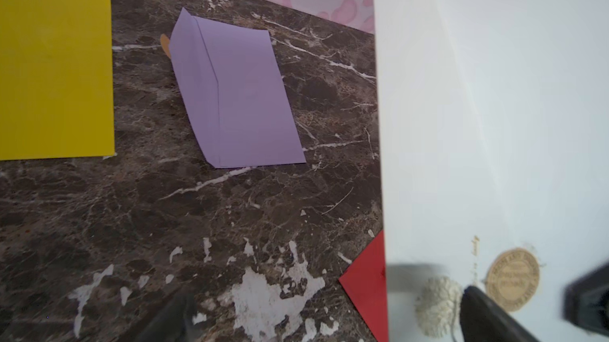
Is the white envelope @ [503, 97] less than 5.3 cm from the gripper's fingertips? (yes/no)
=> no
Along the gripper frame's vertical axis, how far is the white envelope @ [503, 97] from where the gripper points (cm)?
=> 5.9 cm up
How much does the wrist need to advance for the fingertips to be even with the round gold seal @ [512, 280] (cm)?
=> 1.0 cm
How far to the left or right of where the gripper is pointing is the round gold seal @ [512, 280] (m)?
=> 0.074 m right
